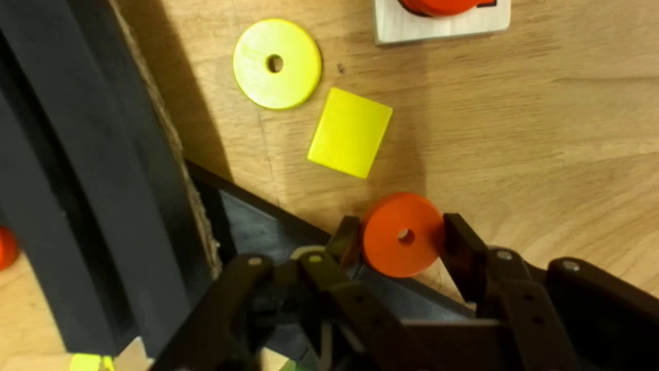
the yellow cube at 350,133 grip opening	0.028 m
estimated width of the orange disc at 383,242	0.034 m
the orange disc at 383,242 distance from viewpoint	0.156 m
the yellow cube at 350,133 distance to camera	0.156 m
